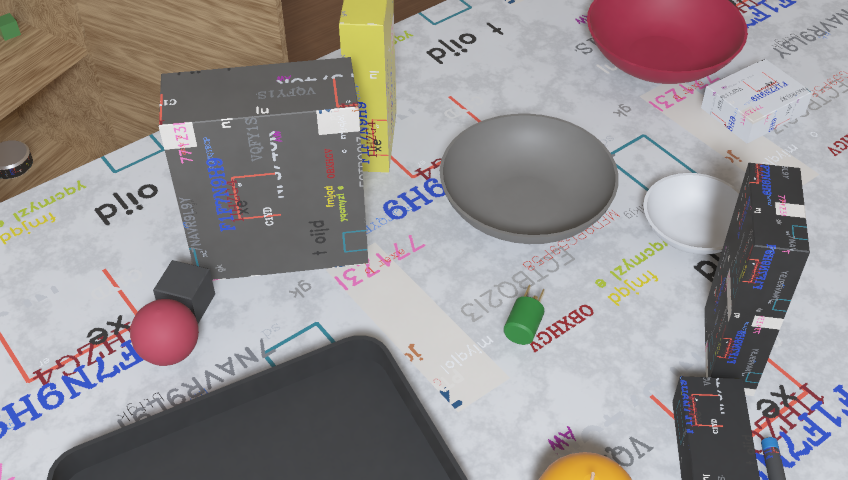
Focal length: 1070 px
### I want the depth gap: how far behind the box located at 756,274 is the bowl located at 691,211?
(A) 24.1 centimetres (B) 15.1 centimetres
(A) 24.1 centimetres

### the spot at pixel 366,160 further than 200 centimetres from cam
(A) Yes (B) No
(B) No

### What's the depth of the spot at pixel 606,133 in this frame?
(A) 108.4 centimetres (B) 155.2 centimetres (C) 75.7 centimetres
(A) 108.4 centimetres

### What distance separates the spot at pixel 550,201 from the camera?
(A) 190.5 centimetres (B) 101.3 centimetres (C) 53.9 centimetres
(B) 101.3 centimetres

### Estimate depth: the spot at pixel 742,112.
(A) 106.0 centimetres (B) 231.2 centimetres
(A) 106.0 centimetres

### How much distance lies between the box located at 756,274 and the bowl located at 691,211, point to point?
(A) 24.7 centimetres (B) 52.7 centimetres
(A) 24.7 centimetres

